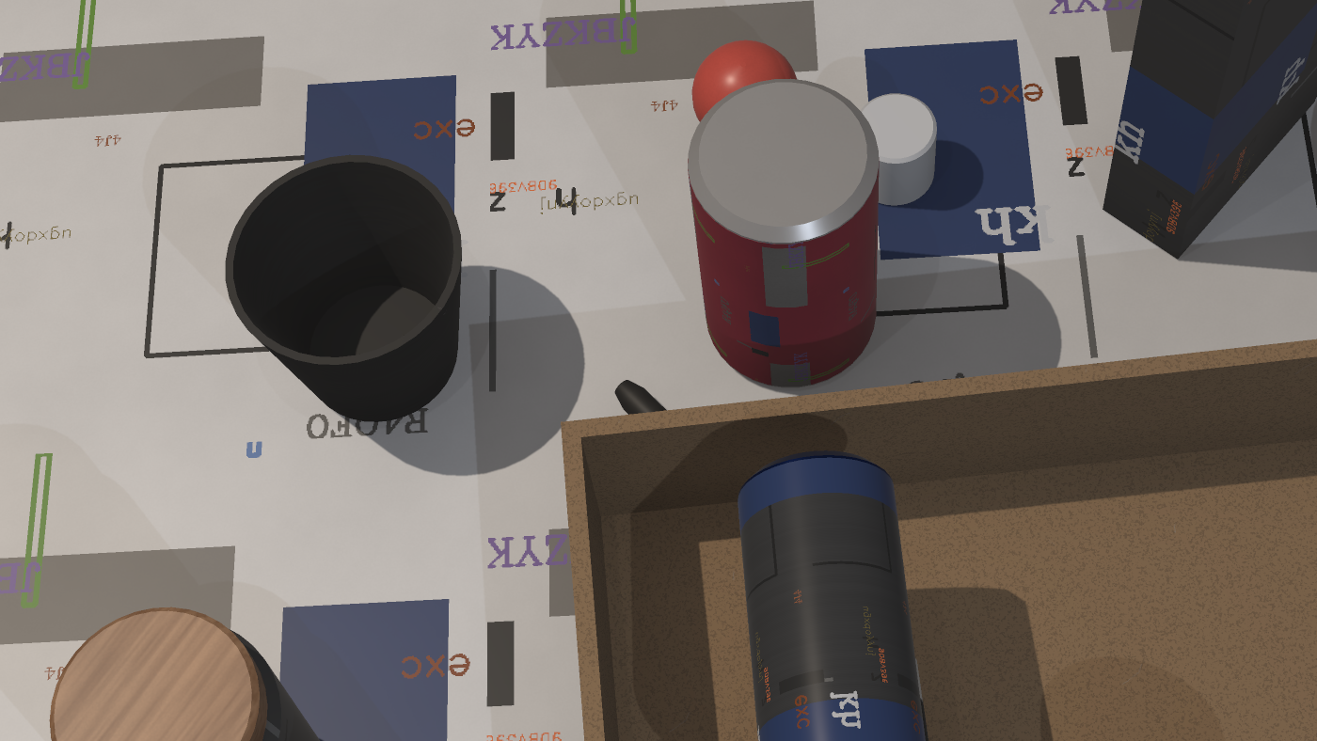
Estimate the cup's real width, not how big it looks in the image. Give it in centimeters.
About 9.7 centimeters.
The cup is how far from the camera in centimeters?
About 92.8 centimeters.
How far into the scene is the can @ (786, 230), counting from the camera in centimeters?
About 79.6 centimeters.
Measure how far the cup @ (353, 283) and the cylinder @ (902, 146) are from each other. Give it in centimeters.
About 22.2 centimeters.
